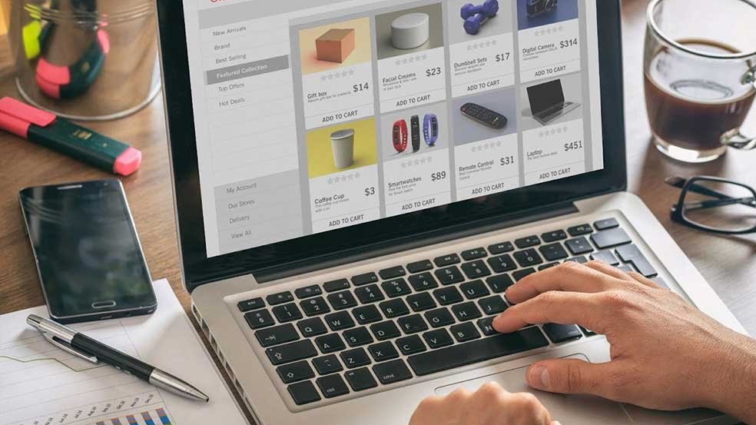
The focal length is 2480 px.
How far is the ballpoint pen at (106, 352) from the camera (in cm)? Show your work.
Edges: (25, 319), (207, 401)
True span across the line of sight ~ 12.5 cm
Apparent span = sqrt((207 - 25)**2 + (401 - 319)**2) = 200 px
Distance = focal length * true span / apparent span = 2480 * 12.5 / 200 = 155.0 cm
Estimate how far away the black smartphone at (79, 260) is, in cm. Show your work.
Edges: (69, 183), (106, 319)
True span across the line of sight ~ 9.3 cm
Apparent span = sqrt((106 - 69)**2 + (319 - 183)**2) = 141 px
Distance = focal length * true span / apparent span = 2480 * 9.3 / 141 = 163.6 cm
